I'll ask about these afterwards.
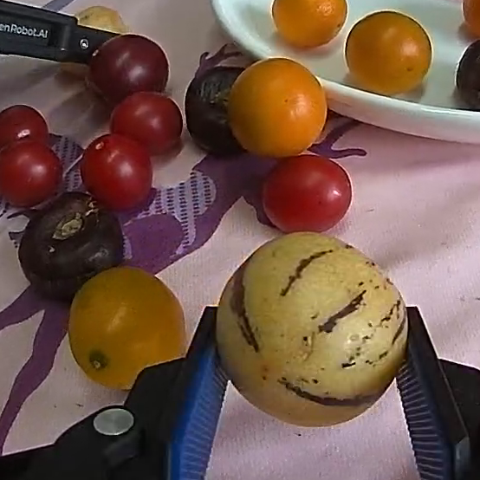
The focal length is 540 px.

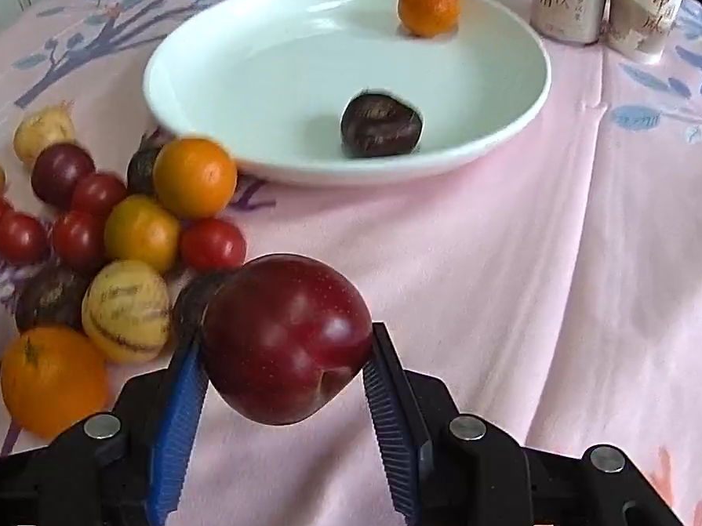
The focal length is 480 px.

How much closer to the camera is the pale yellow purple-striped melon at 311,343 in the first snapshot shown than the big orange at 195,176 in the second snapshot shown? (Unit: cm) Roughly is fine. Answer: 10
